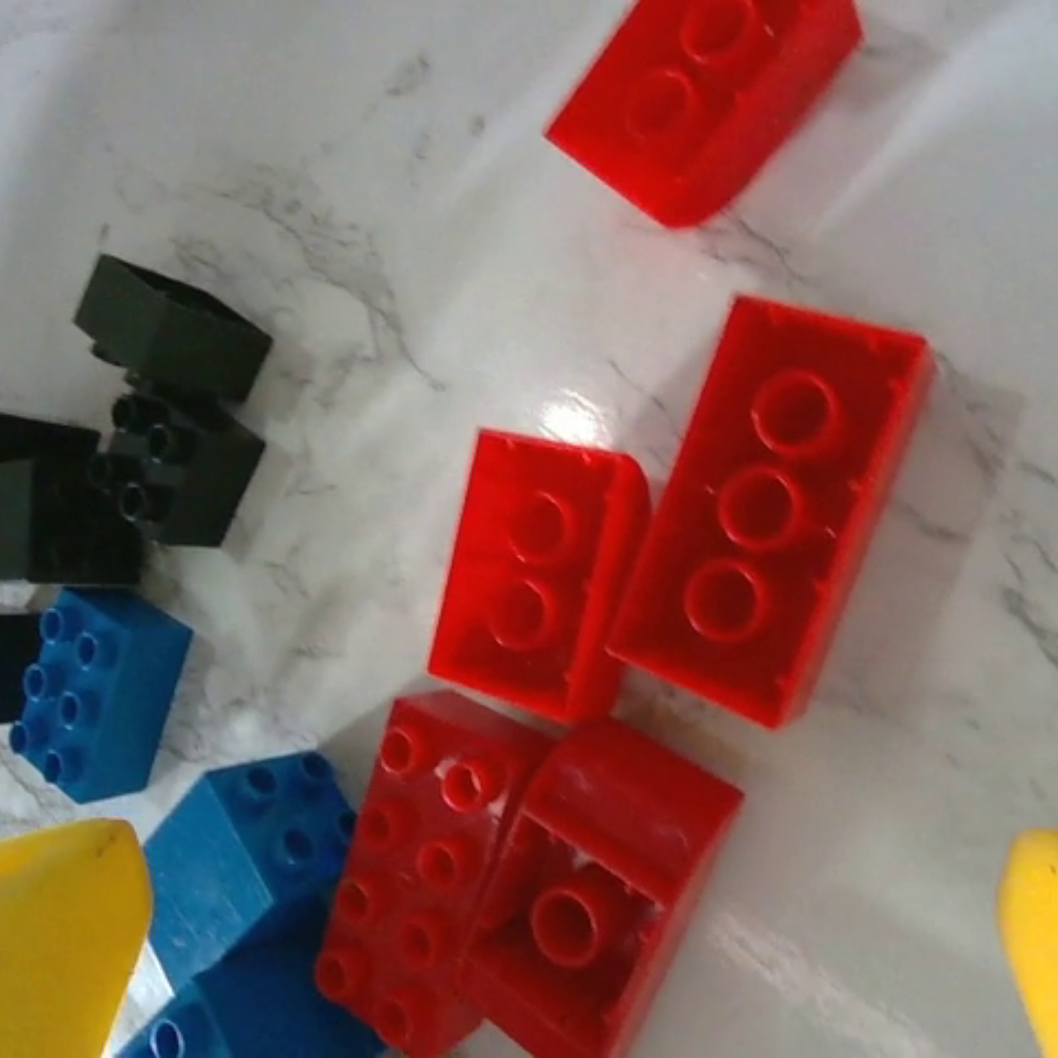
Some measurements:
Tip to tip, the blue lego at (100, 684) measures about 5.2cm.
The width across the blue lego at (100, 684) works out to 3.7cm.
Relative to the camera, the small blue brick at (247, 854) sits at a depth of 17.1cm.
